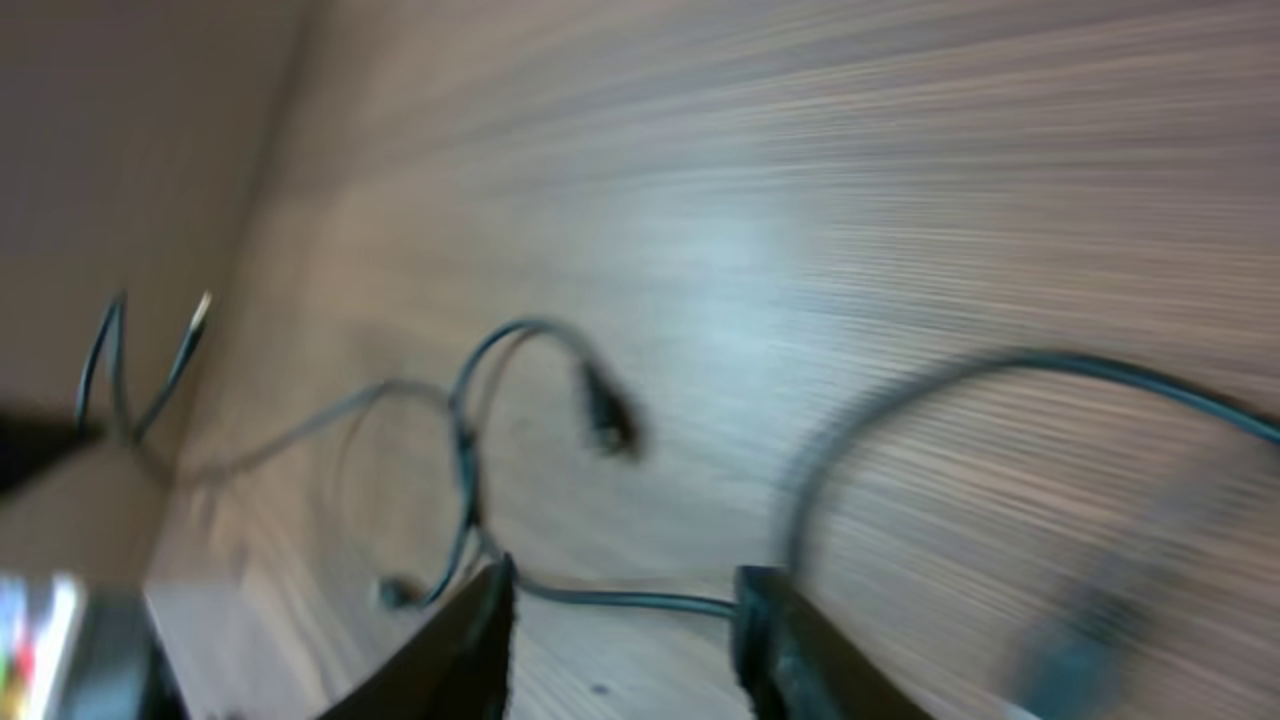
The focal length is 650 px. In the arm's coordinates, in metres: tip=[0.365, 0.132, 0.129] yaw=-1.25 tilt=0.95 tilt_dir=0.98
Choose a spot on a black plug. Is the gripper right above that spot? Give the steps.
Black plug: at (611, 417)
Going straight down, the gripper lands at: (938, 566)
Error right in the image ≈ -0.141 m
Error up in the image ≈ 0.063 m
Image right, in the arm's axes = (cos(yaw), sin(yaw)) = (cos(-1.25), sin(-1.25)) = (0.315, -0.949)
Image up, in the arm's axes = (-sin(yaw), cos(yaw)) = (0.949, 0.315)
Move = error right · image right + error up · image up = -0.141 · (0.315, -0.949) + 0.063 · (0.949, 0.315) = (0.015, 0.154) m
New position = tip + move = (0.365, 0.132) + (0.015, 0.154) = (0.380, 0.286) m
Length of the move = √(0.015² + 0.154²) = 0.155 m
Lined up (within 0.02 m)? 0.155 ≥ 0.02, so no
